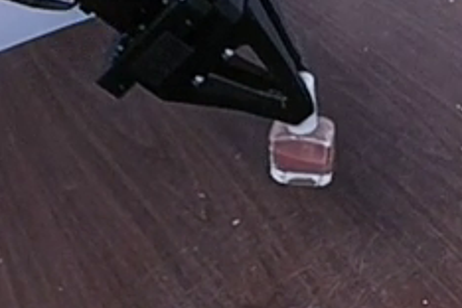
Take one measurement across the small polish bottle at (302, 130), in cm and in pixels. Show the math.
Physical size ≈ 3.4 cm
Endpoints: (271, 130), (334, 130)
Size in the image = 334 - 271 = 63 px
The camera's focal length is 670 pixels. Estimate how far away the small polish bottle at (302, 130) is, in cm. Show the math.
Distance from the camera = focal length · physical size / size in the image = 670 · 3.4 / 63 = 36.2 cm
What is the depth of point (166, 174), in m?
0.525
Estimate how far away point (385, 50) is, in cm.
64.3
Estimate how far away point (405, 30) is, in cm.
67.2
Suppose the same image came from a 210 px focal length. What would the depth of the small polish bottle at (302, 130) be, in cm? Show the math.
Distance from the camera = focal length · physical size / size in the image = 210 · 3.4 / 63 = 11.3 cm
